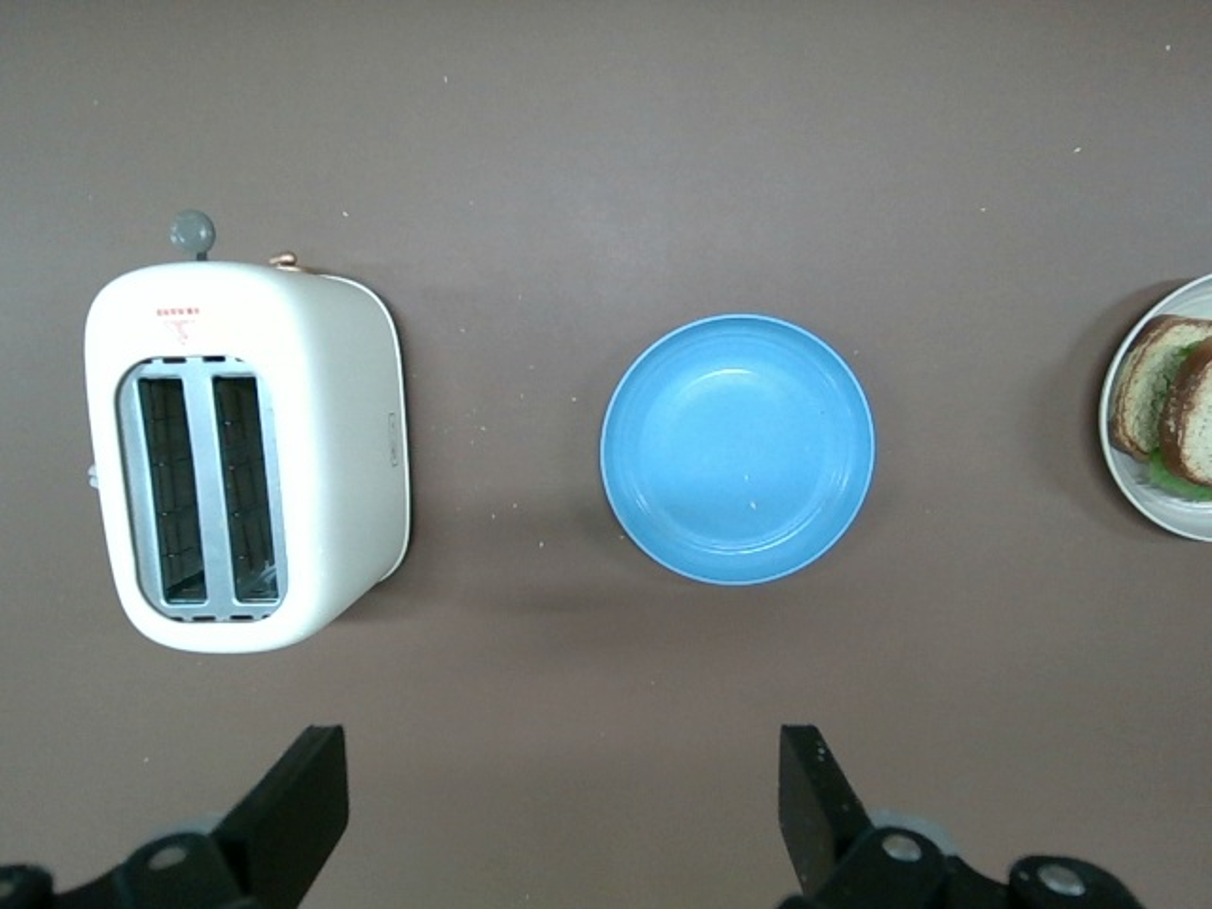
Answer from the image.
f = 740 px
Q1. If only the right half of the picture were kept, would the white toaster be cropped out?
A1. yes

Q2. If the two vertical halves of the frame changed places, would the white toaster be found to the left of the centre line?
A2. no

